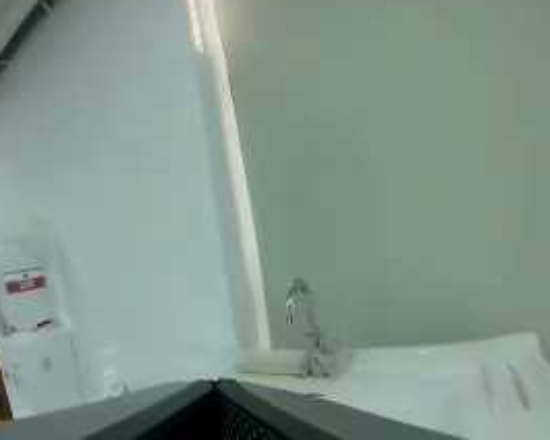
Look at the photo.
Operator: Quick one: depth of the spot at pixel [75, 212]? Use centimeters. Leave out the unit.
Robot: 121.1
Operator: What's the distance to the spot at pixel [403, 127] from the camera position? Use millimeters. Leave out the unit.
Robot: 833
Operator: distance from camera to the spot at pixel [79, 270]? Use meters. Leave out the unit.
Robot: 1.203
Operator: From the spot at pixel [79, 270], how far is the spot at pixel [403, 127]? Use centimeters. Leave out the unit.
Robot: 134.9
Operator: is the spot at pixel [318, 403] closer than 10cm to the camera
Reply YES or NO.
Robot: YES
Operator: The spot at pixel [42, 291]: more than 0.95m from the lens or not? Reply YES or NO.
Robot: YES
